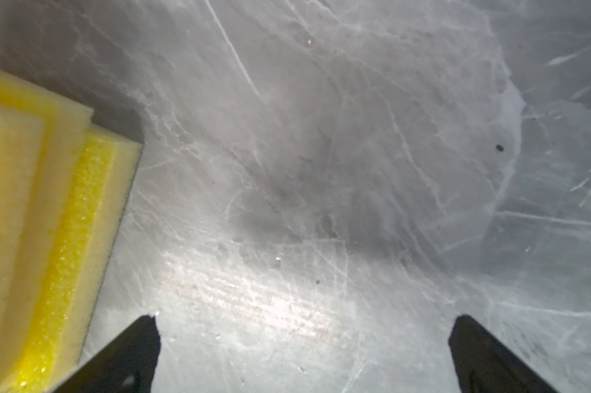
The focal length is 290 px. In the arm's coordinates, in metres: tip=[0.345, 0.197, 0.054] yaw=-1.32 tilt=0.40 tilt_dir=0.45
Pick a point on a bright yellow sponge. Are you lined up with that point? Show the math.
Bright yellow sponge: at (66, 117)
Going straight down, the gripper lands at: (312, 275)
Offset right in the picture ≈ -0.087 m
Offset up in the picture ≈ 0.066 m
Picture right, in the arm's axes = (cos(yaw), sin(yaw)) = (cos(-1.32), sin(-1.32)) = (0.248, -0.969)
Picture up, in the arm's axes = (-sin(yaw), cos(yaw)) = (0.969, 0.248)
Move = offset right * picture right + offset up * picture up = -0.087 * (0.248, -0.969) + 0.066 * (0.969, 0.248) = (0.042, 0.101) m
New position = tip + move = (0.345, 0.197) + (0.042, 0.101) = (0.387, 0.298) m
Length of the move = sqrt(0.042^2 + 0.101^2) = 0.109 m
Lined up (within 0.02 m)? 0.109 >= 0.02, so no
